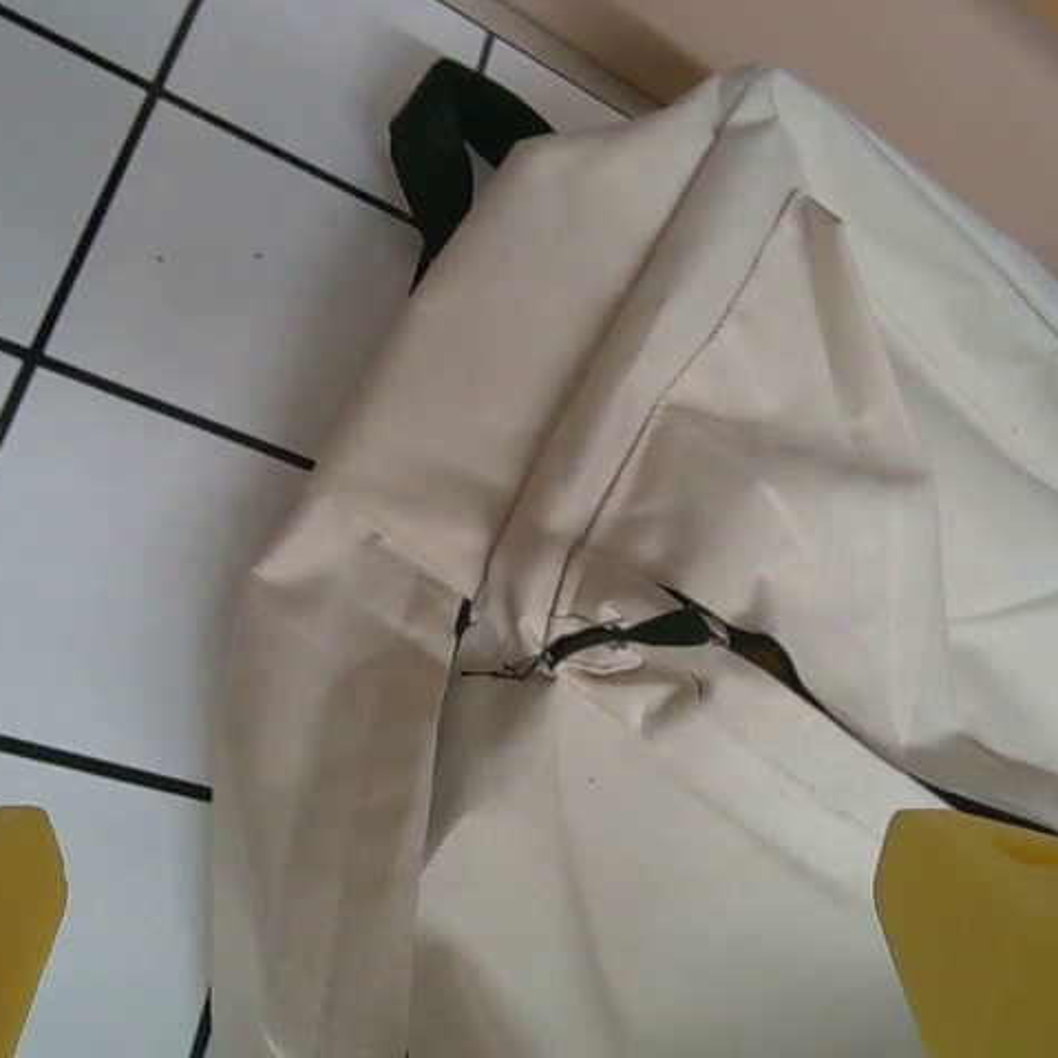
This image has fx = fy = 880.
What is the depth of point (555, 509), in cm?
24.8
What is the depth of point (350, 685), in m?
0.222
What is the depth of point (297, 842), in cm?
19.9
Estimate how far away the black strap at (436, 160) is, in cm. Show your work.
True span ≈ 3.4 cm
Opposite edges: (394, 122), (471, 192)
Span in the image = √((471 − 394)² + (192 − 122)²) = 104 px
Distance from the camera = focal length × true span / span in the image = 880 × 3.4 / 104 = 28.8 cm
